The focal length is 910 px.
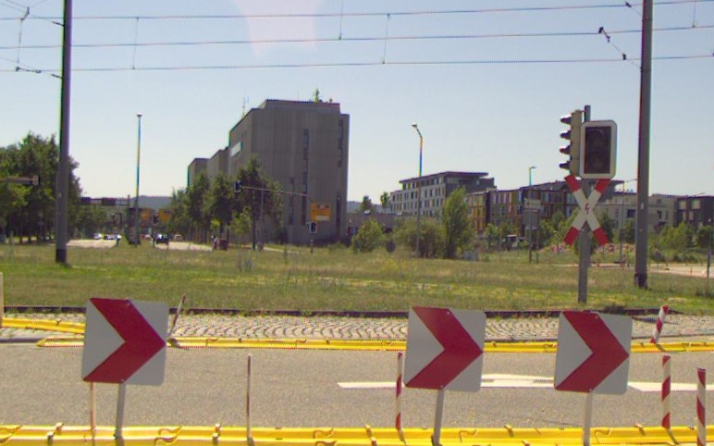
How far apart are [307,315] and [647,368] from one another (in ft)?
20.0

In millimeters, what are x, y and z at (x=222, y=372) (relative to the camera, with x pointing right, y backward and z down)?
(-854, -5779, 914)

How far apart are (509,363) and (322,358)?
312 cm

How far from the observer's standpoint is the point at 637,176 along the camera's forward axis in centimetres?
1608

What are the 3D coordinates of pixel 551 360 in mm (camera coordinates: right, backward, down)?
(1993, -9284, 1353)

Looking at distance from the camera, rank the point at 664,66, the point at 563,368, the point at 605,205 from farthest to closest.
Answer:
the point at 664,66
the point at 605,205
the point at 563,368

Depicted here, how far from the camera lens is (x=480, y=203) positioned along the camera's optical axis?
7952 centimetres

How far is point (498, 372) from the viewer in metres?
5.93

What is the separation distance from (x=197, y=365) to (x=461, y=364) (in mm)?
1696

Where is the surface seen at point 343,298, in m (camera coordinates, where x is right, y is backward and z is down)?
(-0.20, -13.07, 1.05)

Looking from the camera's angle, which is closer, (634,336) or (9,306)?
(634,336)

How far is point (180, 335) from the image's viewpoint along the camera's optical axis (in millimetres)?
5763

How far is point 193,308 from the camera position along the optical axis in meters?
5.76

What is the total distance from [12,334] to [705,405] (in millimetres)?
6840

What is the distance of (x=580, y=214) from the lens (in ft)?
53.5

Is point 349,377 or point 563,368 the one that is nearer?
point 349,377

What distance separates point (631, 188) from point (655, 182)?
8.79m

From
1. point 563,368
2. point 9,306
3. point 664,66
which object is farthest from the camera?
point 664,66

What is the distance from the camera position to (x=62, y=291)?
12.3 m

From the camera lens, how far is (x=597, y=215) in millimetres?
16315

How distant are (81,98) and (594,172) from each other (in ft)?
61.2

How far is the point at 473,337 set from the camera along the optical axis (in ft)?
19.4

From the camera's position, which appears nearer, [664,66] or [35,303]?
[35,303]
